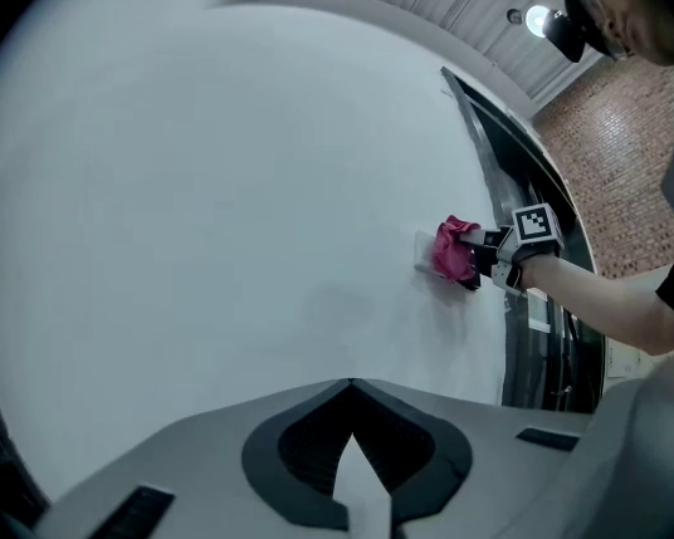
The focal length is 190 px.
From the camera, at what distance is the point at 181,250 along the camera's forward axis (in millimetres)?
253

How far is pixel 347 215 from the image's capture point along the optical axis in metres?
0.339

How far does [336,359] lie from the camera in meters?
0.262

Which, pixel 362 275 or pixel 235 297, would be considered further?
pixel 362 275

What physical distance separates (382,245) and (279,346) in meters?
0.241

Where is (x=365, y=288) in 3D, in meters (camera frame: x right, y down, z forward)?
(0.046, 0.031, 0.307)

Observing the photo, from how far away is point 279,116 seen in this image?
378 mm

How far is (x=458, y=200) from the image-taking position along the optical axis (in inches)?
17.56

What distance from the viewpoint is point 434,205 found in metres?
0.410

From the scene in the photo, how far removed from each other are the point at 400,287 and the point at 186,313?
342mm

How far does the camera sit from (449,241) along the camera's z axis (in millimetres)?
335

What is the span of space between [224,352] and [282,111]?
0.521m

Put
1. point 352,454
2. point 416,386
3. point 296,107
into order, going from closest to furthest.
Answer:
1. point 352,454
2. point 416,386
3. point 296,107

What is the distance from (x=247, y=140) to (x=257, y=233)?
223 mm

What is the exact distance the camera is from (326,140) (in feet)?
1.268

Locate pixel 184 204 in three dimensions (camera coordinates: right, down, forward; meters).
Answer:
(-0.260, -0.112, 0.273)

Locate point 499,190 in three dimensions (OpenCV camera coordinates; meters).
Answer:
(0.540, -0.277, 0.486)

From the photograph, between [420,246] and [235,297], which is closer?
[235,297]

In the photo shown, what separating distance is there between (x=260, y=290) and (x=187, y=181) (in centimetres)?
24.8

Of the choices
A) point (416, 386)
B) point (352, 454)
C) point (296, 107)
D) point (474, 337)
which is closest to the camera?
point (352, 454)

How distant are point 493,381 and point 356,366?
1.158 feet

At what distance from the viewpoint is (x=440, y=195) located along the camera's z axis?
1.412ft

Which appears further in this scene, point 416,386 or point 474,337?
point 474,337
